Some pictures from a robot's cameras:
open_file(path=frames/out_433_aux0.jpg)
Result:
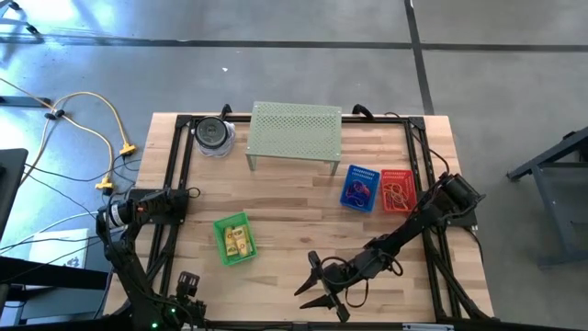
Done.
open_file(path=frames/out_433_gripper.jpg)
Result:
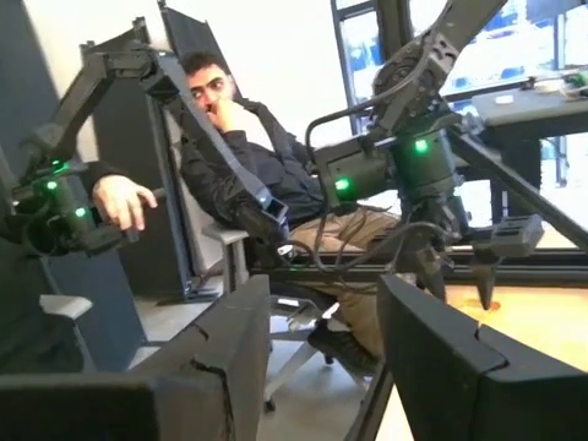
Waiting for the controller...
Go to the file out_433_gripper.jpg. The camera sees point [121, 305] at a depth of 1.87 metres.
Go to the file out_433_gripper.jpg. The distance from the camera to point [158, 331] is 2.14 metres.
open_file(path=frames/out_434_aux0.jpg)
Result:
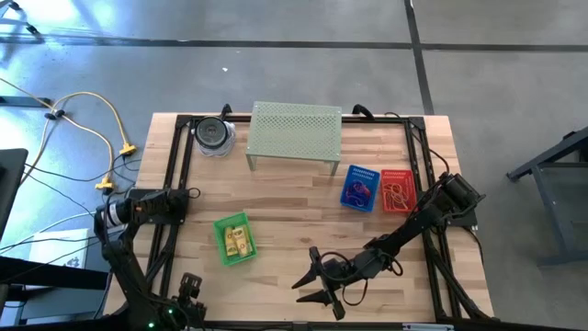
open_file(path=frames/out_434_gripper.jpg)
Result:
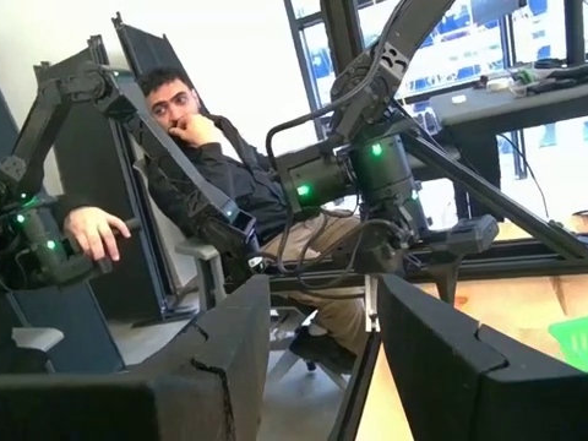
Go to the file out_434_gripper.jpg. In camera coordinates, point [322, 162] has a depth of 0.42 metres.
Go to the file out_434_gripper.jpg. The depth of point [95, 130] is 2.11 metres.
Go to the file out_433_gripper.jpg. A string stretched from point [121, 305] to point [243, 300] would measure 2.00 metres.
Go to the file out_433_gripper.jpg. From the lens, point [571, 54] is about 2.82 metres away.
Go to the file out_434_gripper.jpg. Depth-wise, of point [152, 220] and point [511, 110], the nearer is point [511, 110].
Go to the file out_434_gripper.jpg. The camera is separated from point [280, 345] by 1.65 metres.
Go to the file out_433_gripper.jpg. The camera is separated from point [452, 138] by 0.47 metres.
